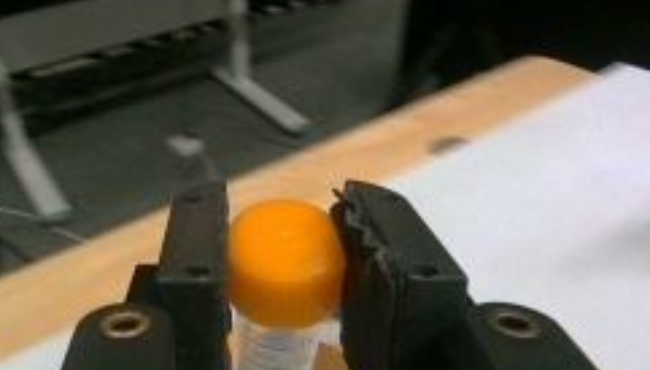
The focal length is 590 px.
Input: Tell me how far into the scene the spot at <411, 352> sits, measured from the camera.
Options: 40 cm | 8 cm | 23 cm | 13 cm
Output: 8 cm
Input: Which of these two is further from the camera: the spot at <481, 222>, the tube near <281, 336>?
Options: the spot at <481, 222> | the tube near <281, 336>
Output: the spot at <481, 222>
Input: Tell me the distance from the camera to the spot at <4, 193>.
Options: 390 cm | 87 cm | 144 cm | 237 cm
Output: 144 cm
Input: Which is farther from the spot the photo was taken from, the spot at <55, 55> or the spot at <219, 112>?
Options: the spot at <55, 55> | the spot at <219, 112>
Output: the spot at <219, 112>
Input: Work out how far the spot at <106, 328> is from the camera's viewpoint.
Options: 2 cm | 4 cm | 7 cm
Output: 7 cm
